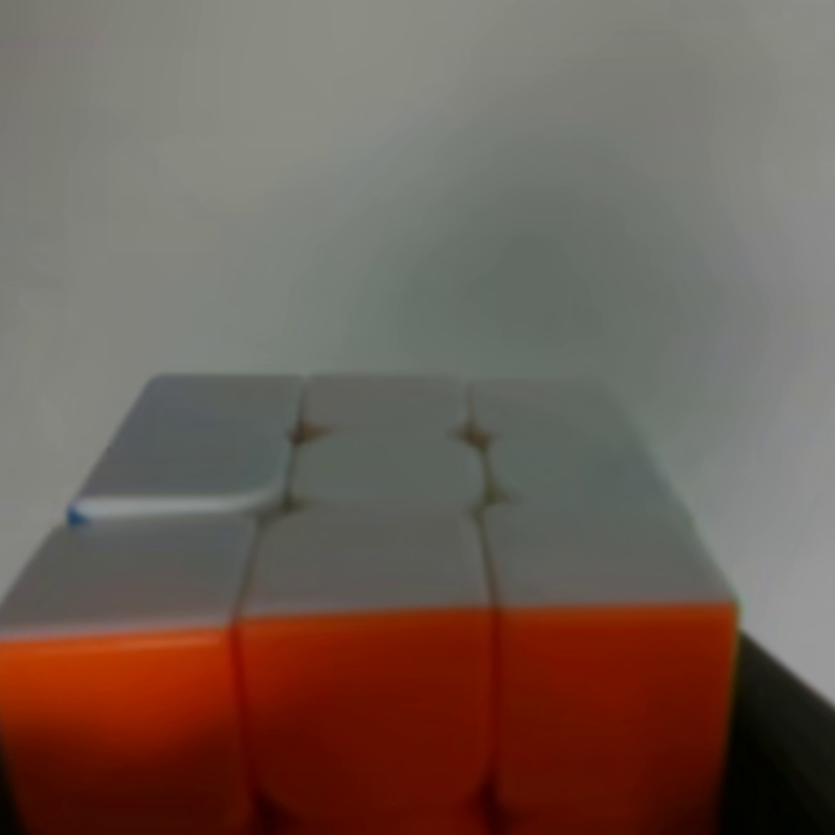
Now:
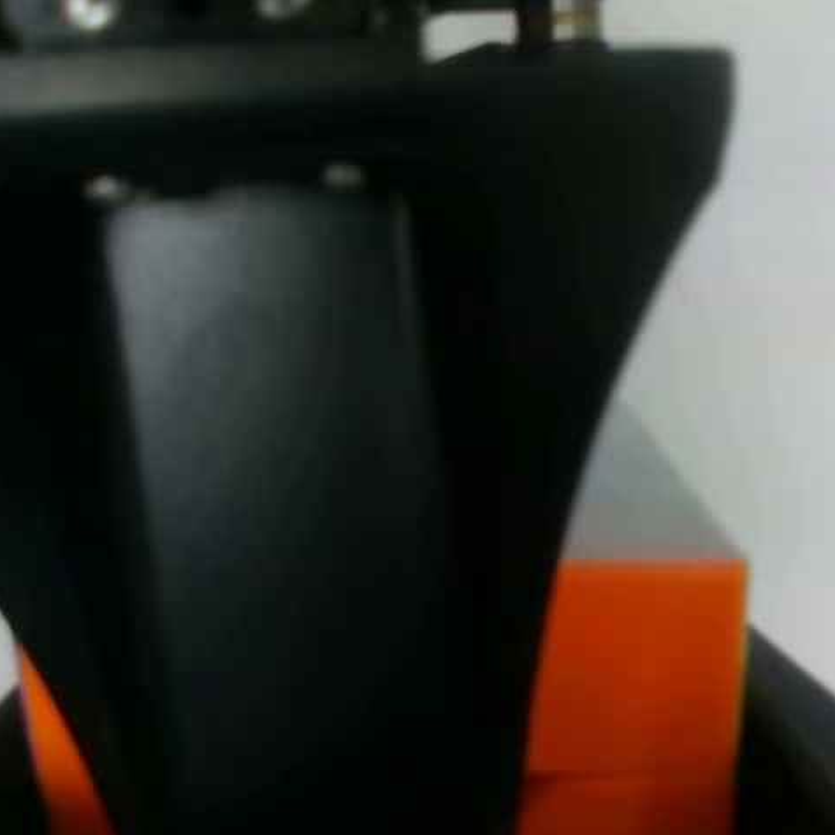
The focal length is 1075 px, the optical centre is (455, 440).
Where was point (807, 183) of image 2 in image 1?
out of view
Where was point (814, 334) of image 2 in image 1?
out of view
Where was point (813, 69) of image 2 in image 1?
out of view
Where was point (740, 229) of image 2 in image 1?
out of view
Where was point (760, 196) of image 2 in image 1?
out of view
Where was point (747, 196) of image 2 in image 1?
out of view
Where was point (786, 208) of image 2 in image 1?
out of view
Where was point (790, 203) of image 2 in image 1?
out of view
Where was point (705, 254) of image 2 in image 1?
out of view
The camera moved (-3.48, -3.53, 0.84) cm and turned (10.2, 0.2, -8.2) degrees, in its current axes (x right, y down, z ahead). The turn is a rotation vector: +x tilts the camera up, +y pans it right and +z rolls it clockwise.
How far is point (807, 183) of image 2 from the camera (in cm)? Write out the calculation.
In image 1: out of view, so can't triangulate
Depth ≈ 40.0 cm
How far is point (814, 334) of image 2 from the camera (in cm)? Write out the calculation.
In image 1: out of view, so can't triangulate
Depth ≈ 39.1 cm
